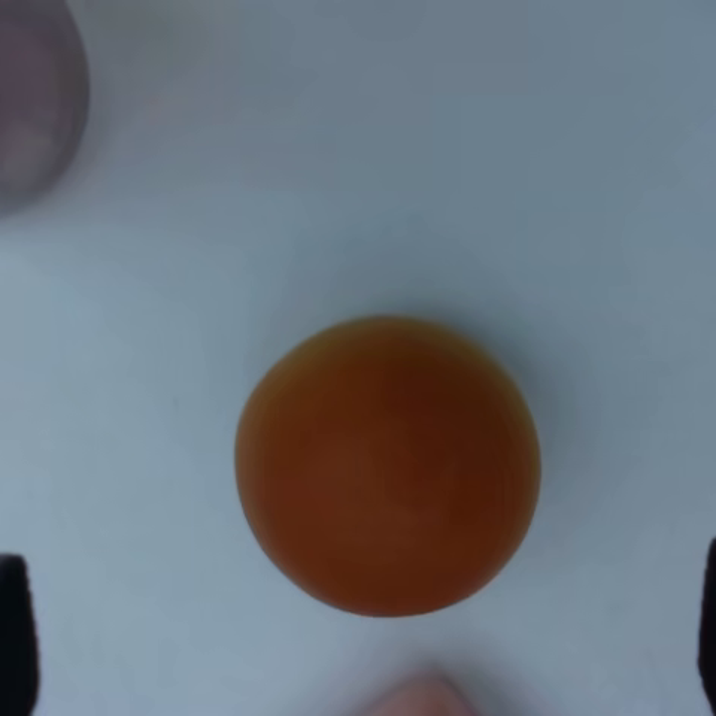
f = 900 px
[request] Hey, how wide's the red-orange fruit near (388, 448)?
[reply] 6.9 centimetres
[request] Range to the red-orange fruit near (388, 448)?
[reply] About 19.3 centimetres from the camera.
